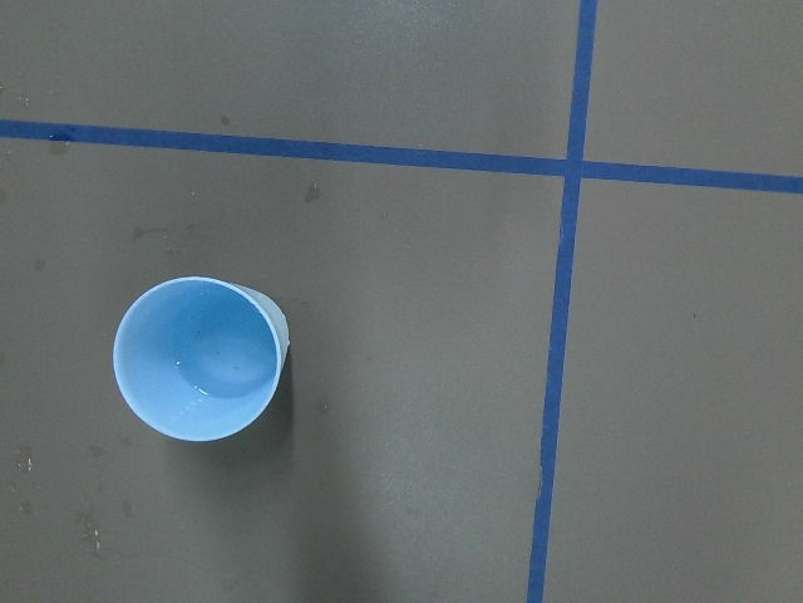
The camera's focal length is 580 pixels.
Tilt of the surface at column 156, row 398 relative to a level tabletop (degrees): 88
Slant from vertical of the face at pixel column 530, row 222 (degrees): 90
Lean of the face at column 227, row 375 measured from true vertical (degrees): 85
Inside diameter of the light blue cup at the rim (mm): 72
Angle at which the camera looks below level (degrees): 85
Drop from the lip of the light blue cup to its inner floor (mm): 74
